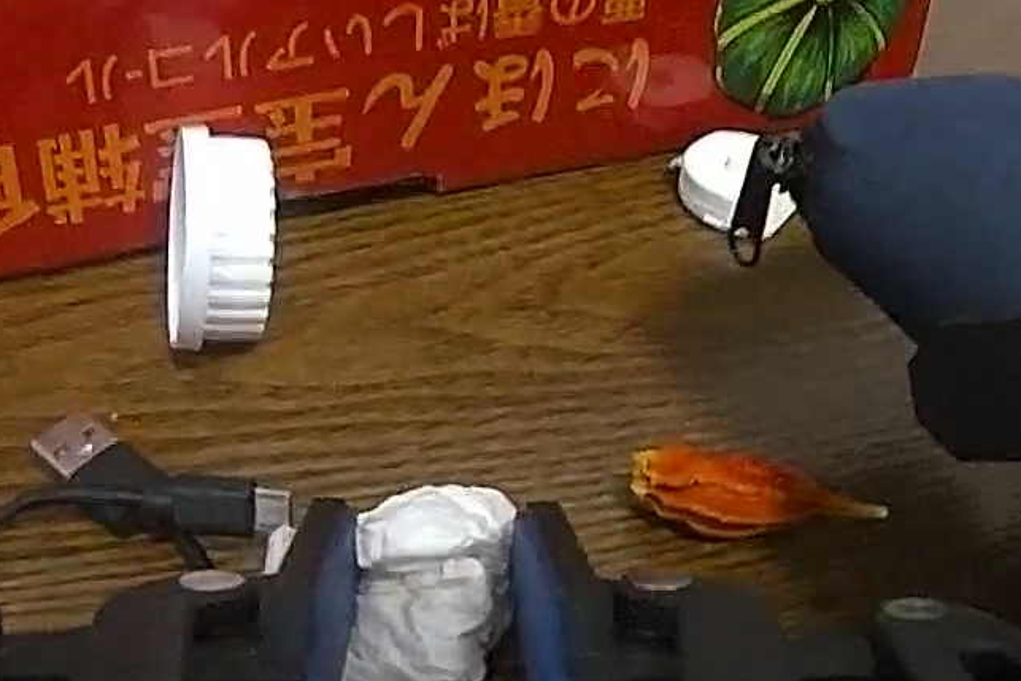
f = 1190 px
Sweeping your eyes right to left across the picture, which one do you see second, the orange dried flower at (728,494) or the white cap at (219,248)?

The white cap.

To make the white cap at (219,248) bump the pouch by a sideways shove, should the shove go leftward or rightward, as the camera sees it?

Rightward.

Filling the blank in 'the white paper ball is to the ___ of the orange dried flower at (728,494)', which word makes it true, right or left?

Left.

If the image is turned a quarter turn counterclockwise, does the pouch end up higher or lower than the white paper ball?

Higher.

